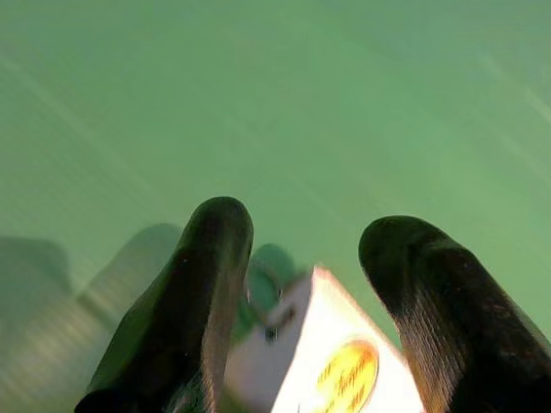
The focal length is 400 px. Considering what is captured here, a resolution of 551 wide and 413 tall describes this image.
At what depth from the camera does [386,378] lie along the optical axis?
117 millimetres

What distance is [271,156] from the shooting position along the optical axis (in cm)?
15.4

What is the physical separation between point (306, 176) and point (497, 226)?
10.1 centimetres

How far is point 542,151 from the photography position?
224 millimetres

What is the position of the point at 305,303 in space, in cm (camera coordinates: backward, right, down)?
(-11.6, 0.9, 2.8)

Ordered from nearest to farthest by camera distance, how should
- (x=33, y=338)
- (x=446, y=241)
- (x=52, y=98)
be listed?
(x=446, y=241) → (x=33, y=338) → (x=52, y=98)

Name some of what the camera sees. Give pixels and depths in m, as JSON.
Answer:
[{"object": "white tag", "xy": [332, 382], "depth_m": 0.110}]

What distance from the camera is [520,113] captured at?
0.759ft

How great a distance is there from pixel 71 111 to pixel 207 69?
0.054 metres

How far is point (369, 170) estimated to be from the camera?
0.170 meters

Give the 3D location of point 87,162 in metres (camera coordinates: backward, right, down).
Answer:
(-0.128, -0.061, -0.014)

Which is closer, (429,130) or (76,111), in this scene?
(76,111)

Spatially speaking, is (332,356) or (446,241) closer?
(446,241)

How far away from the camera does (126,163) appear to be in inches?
5.18

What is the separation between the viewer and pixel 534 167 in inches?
8.49

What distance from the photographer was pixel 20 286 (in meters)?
0.107

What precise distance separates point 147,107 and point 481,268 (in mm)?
119

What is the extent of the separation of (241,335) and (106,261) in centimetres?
4.6
